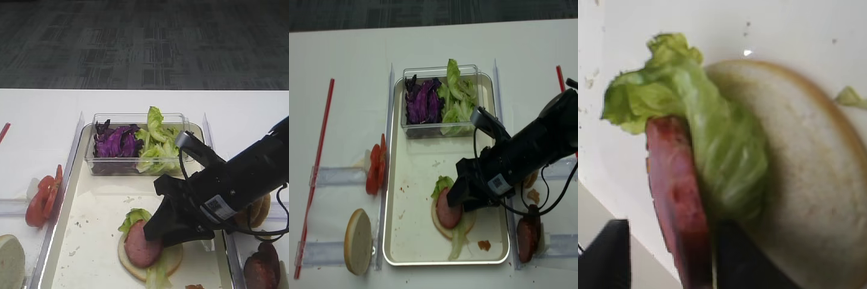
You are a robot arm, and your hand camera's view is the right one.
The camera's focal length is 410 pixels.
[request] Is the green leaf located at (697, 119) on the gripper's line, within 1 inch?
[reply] No.
